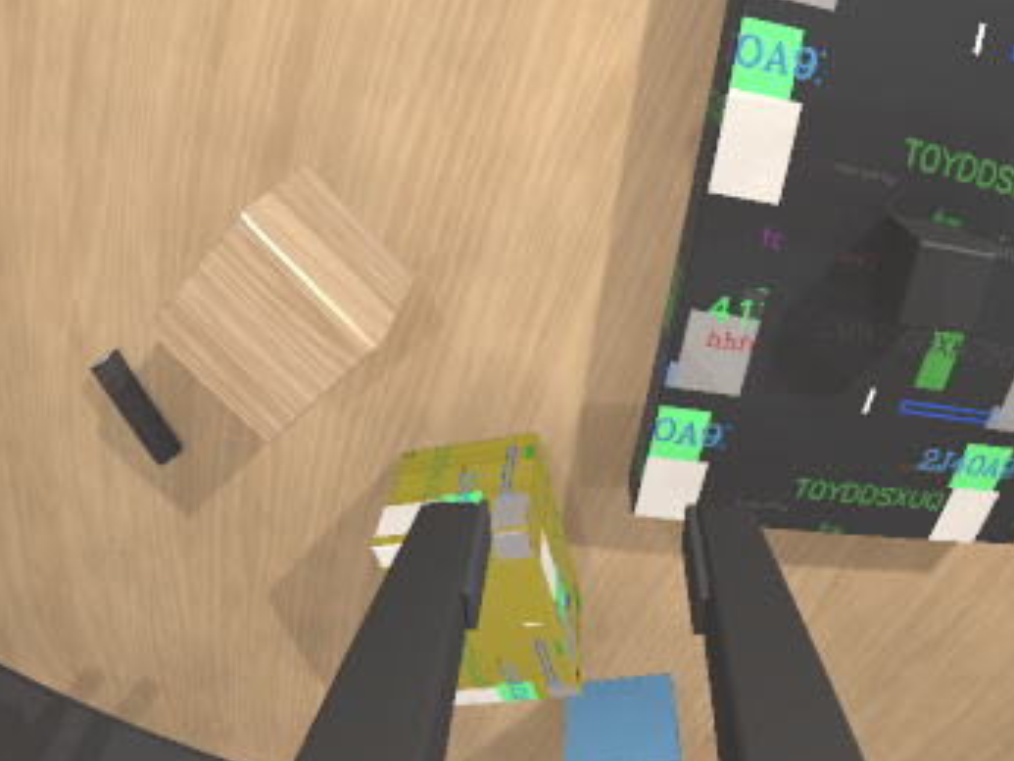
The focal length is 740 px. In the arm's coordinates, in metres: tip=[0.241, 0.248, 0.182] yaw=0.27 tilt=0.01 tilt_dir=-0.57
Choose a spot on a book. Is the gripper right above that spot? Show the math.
Book: at (936, 98)
Where the gripper would land: (588, 174)
Offset right in the image: about 0.101 m
Offset up in the image: about 0.034 m
Image right, in the arm's axes = (cos(yaw), sin(yaw)) = (cos(0.27), sin(0.27)) = (0.964, 0.267)
Image up, in the arm's axes = (-sin(yaw), cos(yaw)) = (-0.267, 0.964)
Move = offset right * image right + offset up * image up = 0.101 * (0.964, 0.267) + 0.034 * (-0.267, 0.964) = (0.088, 0.060) m
Goal = tip + move = (0.241, 0.248) + (0.088, 0.060) = (0.329, 0.308) m
Length of the move = sqrt(0.088^2 + 0.060^2) = 0.107 m
Lined up (within 0.02 m)? 0.107 >= 0.02, so no
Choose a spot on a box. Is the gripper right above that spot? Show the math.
Box: at (518, 568)
Where the gripper would land: (588, 174)
Offset right in the image: about -0.022 m
Offset up in the image: about -0.112 m
Image right, in the arm's axes = (cos(yaw), sin(yaw)) = (cos(0.27), sin(0.27)) = (0.964, 0.267)
Image up, in the arm's axes = (-sin(yaw), cos(yaw)) = (-0.267, 0.964)
Move = offset right * image right + offset up * image up = -0.022 * (0.964, 0.267) + (-0.112) * (-0.267, 0.964) = (0.009, -0.114) m
Goal = tip + move = (0.241, 0.248) + (0.009, -0.114) = (0.250, 0.134) m
Length of the move = sqrt(0.009^2 + (-0.114)^2) = 0.114 m
Lined up (within 0.02 m)? 0.114 >= 0.02, so no
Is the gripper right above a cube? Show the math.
Cube: at (283, 304)
Where the gripper would land: (588, 174)
Offset right in the image: about -0.083 m
Offset up in the image: about -0.020 m
Image right, in the arm's axes = (cos(yaw), sin(yaw)) = (cos(0.27), sin(0.27)) = (0.964, 0.267)
Image up, in the arm's axes = (-sin(yaw), cos(yaw)) = (-0.267, 0.964)
Move = offset right * image right + offset up * image up = -0.083 * (0.964, 0.267) + (-0.020) * (-0.267, 0.964) = (-0.075, -0.041) m
Goal = tip + move = (0.241, 0.248) + (-0.075, -0.041) = (0.166, 0.207) m
Length of the move = sqrt((-0.075)^2 + (-0.041)^2) = 0.085 m
Lined up (within 0.02 m)? 0.085 >= 0.02, so no
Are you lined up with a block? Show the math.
Block: at (624, 747)
Where the gripper would land: (588, 174)
Offset right in the image: about 0.020 m
Offset up in the image: about -0.244 m
Image right, in the arm's axes = (cos(yaw), sin(yaw)) = (cos(0.27), sin(0.27)) = (0.964, 0.267)
Image up, in the arm's axes = (-sin(yaw), cos(yaw)) = (-0.267, 0.964)
Move = offset right * image right + offset up * image up = 0.020 * (0.964, 0.267) + (-0.244) * (-0.267, 0.964) = (0.084, -0.230) m
Goal = tip + move = (0.241, 0.248) + (0.084, -0.230) = (0.325, 0.018) m
Length of the move = sqrt(0.084^2 + (-0.230)^2) = 0.245 m
Lined up (within 0.02 m)? 0.245 >= 0.02, so no
